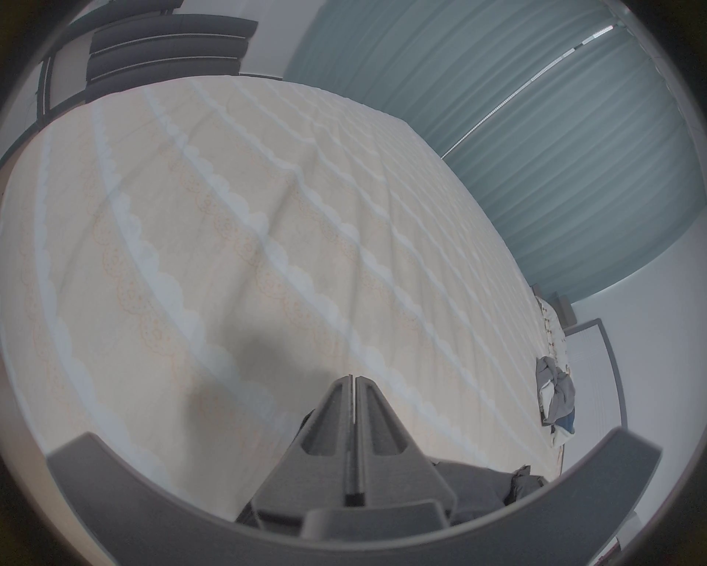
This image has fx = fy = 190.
The camera's distance to pixel x=204, y=320 comes out to 9.3 centimeters.
The camera's distance to pixel x=294, y=273 comes out to 14.1 centimeters.
The camera's distance to pixel x=203, y=261 comes out to 10.4 centimeters.
The camera's distance to pixel x=203, y=211 comes out to 11.5 centimeters.
The camera's distance to pixel x=220, y=265 comes out to 10.9 centimeters.
The camera's distance to pixel x=331, y=411 comes out to 6.7 centimeters.
Measured point to point, pixel x=331, y=411 and pixel x=385, y=343 are 10.2 centimeters apart.
